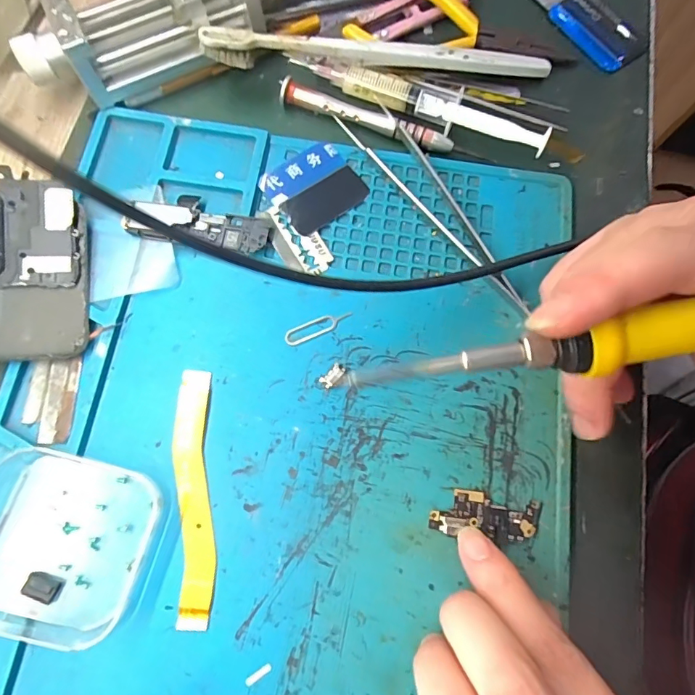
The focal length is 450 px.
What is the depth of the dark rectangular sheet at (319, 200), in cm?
22.4
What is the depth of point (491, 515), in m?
0.185
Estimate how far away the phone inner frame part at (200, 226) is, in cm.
21.6
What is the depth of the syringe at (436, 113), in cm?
23.7
